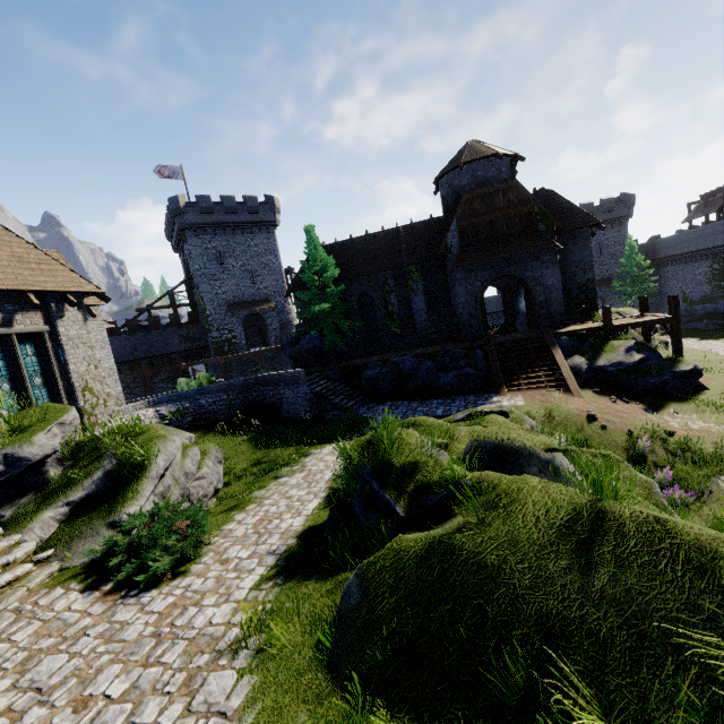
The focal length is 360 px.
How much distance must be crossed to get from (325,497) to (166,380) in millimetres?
36364

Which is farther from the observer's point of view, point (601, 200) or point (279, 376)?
point (601, 200)

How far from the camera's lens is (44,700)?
14.8 feet

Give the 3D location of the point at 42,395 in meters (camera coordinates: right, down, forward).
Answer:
(-11.84, 1.24, 13.41)

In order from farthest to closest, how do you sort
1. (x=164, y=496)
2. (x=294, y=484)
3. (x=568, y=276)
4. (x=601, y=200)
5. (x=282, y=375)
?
(x=601, y=200)
(x=568, y=276)
(x=282, y=375)
(x=294, y=484)
(x=164, y=496)

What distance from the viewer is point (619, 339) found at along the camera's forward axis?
60.6 ft

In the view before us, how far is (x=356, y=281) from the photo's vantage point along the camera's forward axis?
2759 cm

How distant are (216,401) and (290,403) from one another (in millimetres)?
4161

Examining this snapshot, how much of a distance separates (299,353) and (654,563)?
75.8 feet

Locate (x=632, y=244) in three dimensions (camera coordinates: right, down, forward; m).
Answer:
(32.60, -14.09, 43.56)

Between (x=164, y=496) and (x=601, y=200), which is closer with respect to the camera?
(x=164, y=496)

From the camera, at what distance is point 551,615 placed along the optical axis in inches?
142

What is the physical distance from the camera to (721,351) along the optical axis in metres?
25.2

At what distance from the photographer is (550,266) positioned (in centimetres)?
2159

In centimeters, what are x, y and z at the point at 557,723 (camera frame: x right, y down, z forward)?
(167, 310, 310)

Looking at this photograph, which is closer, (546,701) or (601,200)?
(546,701)

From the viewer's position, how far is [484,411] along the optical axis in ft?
44.2

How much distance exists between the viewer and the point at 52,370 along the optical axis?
13.7m

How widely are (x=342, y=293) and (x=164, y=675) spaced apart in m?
25.0

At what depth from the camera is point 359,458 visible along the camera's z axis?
7.10 m

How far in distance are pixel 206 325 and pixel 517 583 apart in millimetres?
41085

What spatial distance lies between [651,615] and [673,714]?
69cm

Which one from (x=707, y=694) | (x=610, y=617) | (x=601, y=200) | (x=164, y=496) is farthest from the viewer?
(x=601, y=200)
